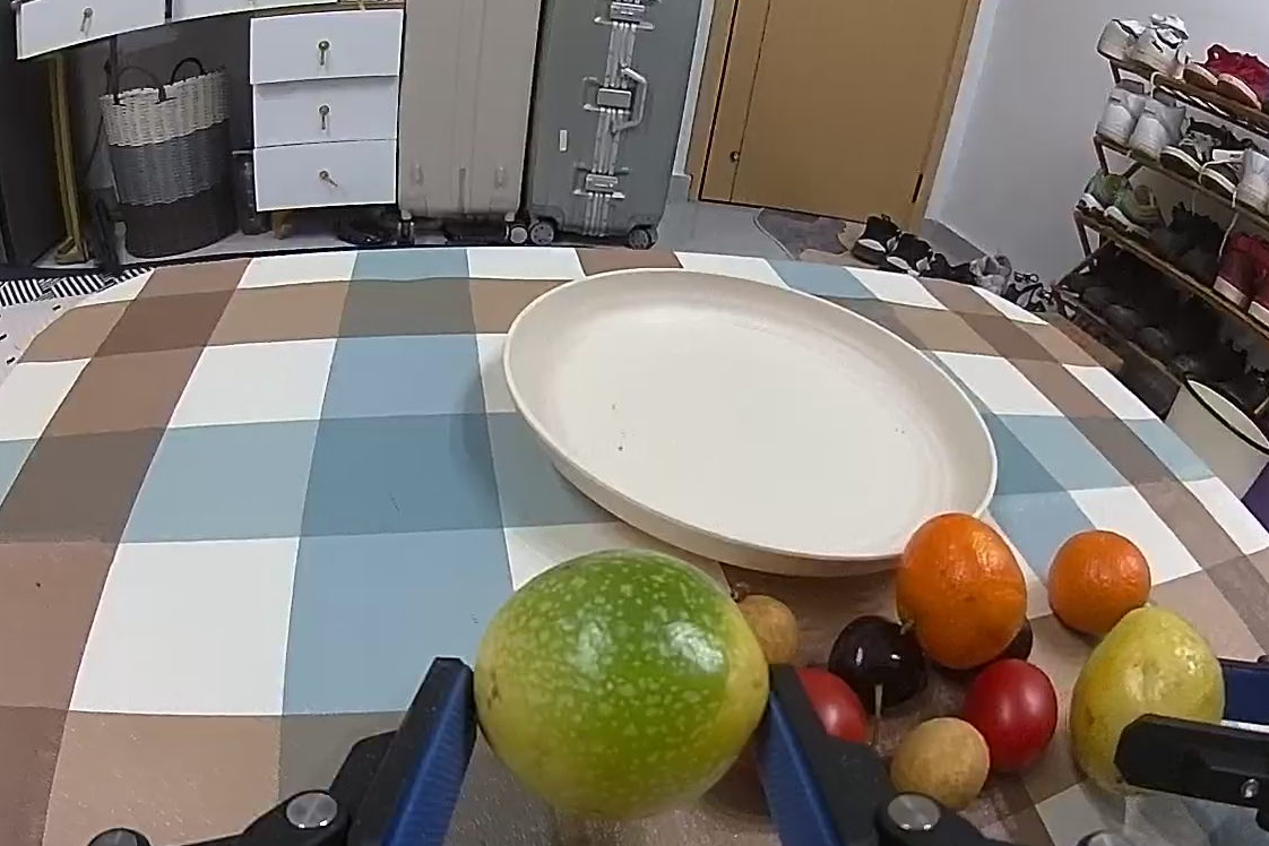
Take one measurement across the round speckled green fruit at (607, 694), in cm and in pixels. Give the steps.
Physical size ≈ 4.5 cm
Endpoints: (520, 782), (717, 585)
Size in the image = sqrt((717 - 520)^2 + (782 - 585)^2) = 279 px
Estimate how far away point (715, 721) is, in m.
0.099
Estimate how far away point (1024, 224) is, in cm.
235.1
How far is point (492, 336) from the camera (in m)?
0.343
